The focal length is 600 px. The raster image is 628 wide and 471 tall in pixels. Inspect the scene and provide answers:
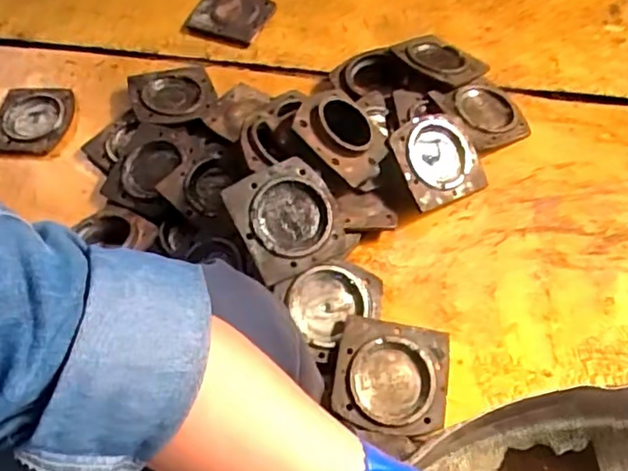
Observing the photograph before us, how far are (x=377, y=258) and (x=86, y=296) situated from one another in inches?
32.25

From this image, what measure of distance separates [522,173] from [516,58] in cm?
38.5

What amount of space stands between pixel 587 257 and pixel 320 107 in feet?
1.72

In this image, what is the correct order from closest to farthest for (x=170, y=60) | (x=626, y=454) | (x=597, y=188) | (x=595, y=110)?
(x=626, y=454) < (x=597, y=188) < (x=595, y=110) < (x=170, y=60)

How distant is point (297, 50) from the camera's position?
166.7 centimetres

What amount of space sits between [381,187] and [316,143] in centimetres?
16.4

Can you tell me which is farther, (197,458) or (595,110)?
(595,110)

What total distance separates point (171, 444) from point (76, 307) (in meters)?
0.09

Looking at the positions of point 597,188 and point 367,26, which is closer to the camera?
point 597,188

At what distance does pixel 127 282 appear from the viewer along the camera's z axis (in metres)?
0.29

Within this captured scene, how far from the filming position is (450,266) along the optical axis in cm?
102.9

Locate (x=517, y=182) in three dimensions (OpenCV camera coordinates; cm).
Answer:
(38.8, -10.1, 114.9)

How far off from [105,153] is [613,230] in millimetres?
1024

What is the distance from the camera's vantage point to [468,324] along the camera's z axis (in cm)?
96.8

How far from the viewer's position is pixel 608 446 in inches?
20.11

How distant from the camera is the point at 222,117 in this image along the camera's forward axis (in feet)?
4.37

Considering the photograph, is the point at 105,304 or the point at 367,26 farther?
the point at 367,26

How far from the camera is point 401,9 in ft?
5.42

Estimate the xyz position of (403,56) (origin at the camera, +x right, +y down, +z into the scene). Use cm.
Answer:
(21.0, -42.1, 141.9)

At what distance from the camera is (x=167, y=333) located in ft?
0.95

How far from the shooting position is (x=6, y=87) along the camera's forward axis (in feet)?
5.18

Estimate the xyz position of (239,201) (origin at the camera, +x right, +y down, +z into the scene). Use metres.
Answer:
(-0.116, -0.053, 0.941)

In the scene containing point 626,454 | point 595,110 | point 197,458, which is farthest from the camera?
point 595,110
